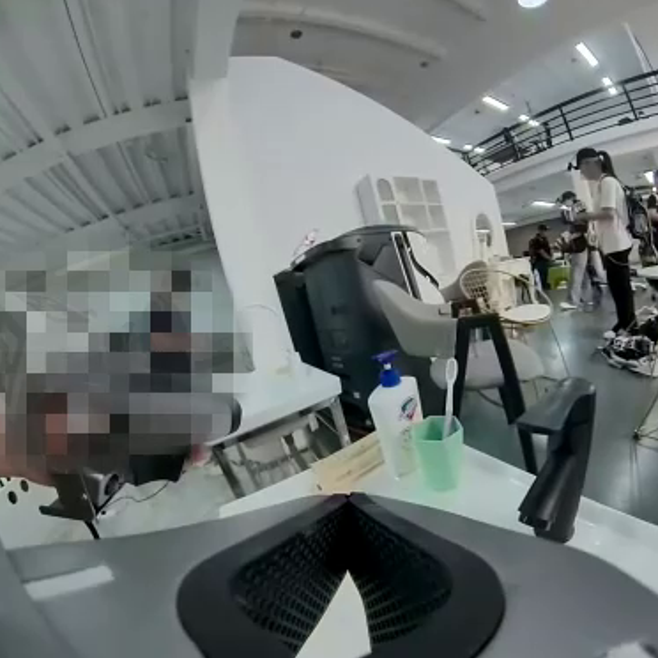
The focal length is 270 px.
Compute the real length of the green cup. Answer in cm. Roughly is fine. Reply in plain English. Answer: Along its longest axis, the green cup measures 11 cm.
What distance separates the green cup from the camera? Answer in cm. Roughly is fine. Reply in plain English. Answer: The scene depth at the green cup is 34 cm.
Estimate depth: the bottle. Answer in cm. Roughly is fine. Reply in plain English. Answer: The bottle appears at a camera distance of 39 cm.
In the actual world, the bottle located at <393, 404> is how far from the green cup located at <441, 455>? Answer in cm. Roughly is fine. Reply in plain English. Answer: The segment joining the bottle located at <393, 404> and the green cup located at <441, 455> has a length of 10 cm.
